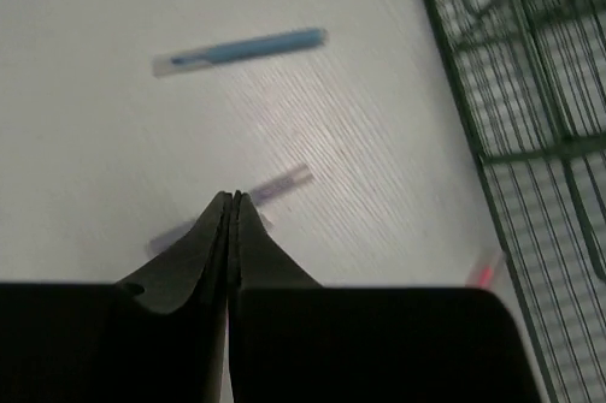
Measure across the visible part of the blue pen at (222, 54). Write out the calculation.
True span ≈ 12.1 cm
Endpoints: (153, 67), (326, 35)
Span in the image = √((326 − 153)² + (67 − 35)²) = 176 px
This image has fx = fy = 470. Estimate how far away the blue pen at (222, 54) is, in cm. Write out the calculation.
Distance = focal length × true span ÷ span in the image = 470 × 12.1 ÷ 176 = 32.3 cm
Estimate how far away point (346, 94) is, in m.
0.321
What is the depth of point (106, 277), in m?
0.310
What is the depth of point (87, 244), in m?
0.313
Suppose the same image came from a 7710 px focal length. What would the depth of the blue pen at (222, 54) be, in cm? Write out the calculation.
Distance = focal length × true span ÷ span in the image = 7710 × 12.1 ÷ 176 = 530.1 cm
